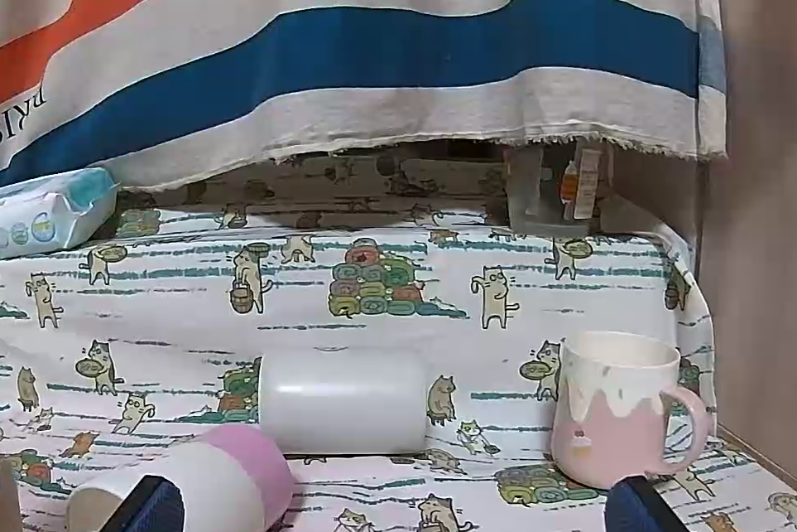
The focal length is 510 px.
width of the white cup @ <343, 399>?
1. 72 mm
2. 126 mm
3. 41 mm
1
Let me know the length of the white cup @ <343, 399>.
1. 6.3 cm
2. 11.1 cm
2
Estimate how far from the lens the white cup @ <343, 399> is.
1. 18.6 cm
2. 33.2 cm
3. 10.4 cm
2
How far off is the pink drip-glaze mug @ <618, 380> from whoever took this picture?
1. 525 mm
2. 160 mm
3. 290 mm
3
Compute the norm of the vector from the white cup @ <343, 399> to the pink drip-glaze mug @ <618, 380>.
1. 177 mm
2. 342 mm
1
